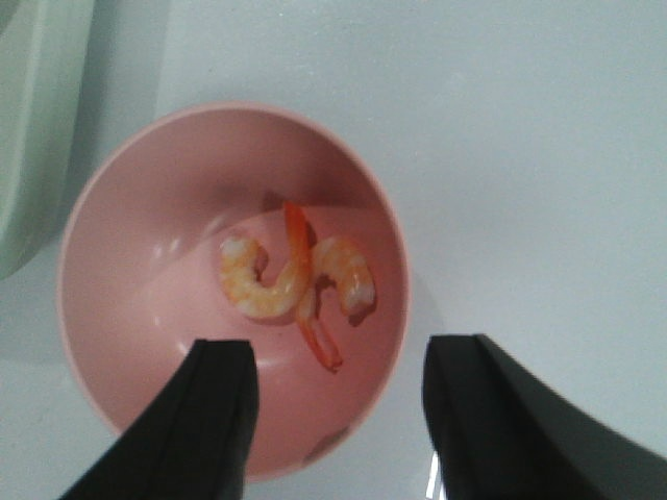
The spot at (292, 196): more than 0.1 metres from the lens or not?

yes

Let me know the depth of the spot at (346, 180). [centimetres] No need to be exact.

20 centimetres

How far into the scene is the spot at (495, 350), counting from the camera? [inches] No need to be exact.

4 inches

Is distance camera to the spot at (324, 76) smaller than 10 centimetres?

no

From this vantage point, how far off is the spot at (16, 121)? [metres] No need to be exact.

0.21 metres

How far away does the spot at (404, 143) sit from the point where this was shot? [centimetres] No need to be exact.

24 centimetres

